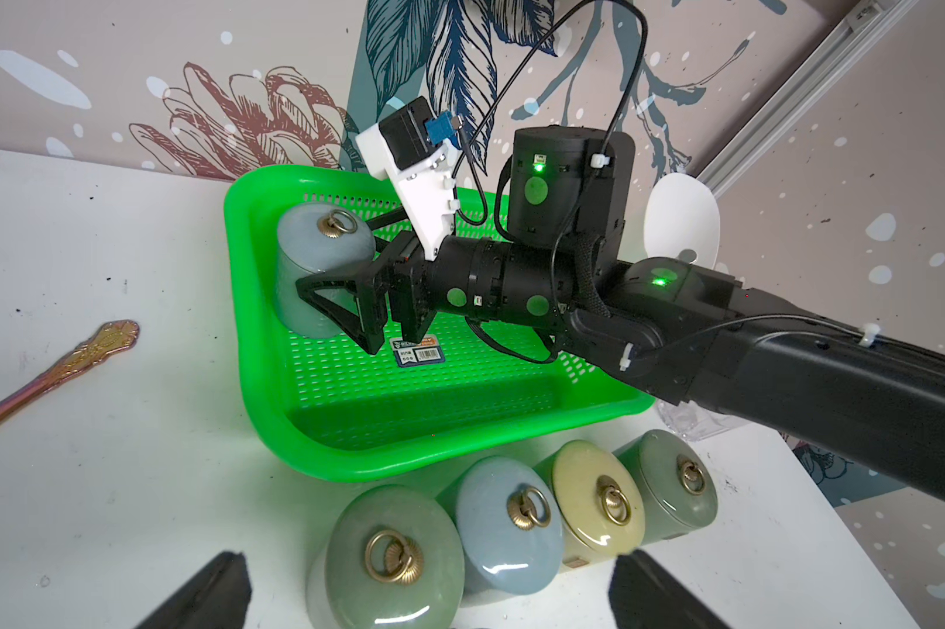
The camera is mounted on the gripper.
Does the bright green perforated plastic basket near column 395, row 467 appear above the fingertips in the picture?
yes
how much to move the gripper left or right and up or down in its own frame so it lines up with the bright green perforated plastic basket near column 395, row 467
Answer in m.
left by 0.022 m, down by 0.078 m
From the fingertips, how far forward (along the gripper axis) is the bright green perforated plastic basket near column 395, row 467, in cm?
11.4 cm
